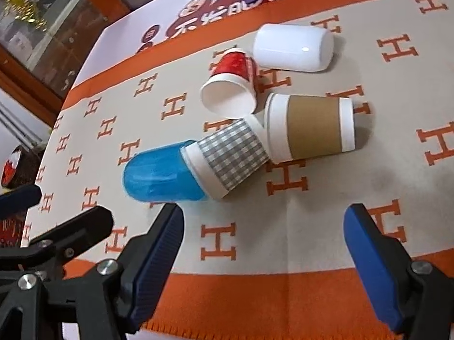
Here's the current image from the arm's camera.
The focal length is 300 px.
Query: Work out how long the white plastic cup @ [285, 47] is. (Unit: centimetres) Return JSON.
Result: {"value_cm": 10.4}
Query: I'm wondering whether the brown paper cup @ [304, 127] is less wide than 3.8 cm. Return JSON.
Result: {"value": false}
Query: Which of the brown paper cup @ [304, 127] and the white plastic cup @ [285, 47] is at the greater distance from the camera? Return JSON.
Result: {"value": "white plastic cup"}
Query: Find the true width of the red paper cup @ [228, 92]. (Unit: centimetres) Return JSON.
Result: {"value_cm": 6.4}
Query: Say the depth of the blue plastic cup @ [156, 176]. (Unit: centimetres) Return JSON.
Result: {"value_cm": 32.3}
